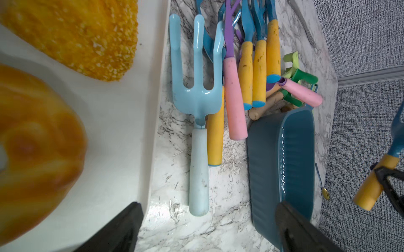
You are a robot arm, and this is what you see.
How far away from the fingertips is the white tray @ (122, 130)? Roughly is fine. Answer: ~10 cm
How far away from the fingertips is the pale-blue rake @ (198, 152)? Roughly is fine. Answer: ~8 cm
